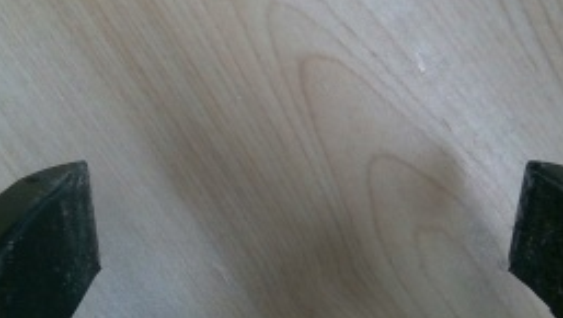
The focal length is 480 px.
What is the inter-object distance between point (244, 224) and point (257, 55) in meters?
0.042

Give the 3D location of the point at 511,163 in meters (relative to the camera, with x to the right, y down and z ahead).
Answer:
(0.057, 0.001, 0.118)

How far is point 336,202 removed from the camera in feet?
0.393

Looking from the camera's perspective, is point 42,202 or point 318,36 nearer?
point 42,202

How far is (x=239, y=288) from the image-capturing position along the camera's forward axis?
12.3 cm

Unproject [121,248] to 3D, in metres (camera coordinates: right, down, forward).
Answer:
(-0.042, 0.023, 0.123)

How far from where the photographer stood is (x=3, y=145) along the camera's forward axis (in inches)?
4.77

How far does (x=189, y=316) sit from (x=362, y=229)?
2.00 inches

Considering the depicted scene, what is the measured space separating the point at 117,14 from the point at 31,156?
43 millimetres

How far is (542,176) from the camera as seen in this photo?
0.086m

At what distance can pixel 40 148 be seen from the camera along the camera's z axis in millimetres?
121

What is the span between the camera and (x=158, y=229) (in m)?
0.122

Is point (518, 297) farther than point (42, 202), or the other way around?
point (518, 297)

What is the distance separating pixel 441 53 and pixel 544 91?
0.027 meters

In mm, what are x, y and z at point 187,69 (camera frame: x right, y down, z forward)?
(-23, -22, 118)

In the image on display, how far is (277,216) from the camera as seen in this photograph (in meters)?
0.121

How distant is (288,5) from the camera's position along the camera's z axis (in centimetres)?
11.6

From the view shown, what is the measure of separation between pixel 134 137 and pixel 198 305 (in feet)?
0.153

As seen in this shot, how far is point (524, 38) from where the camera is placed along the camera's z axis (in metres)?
0.115
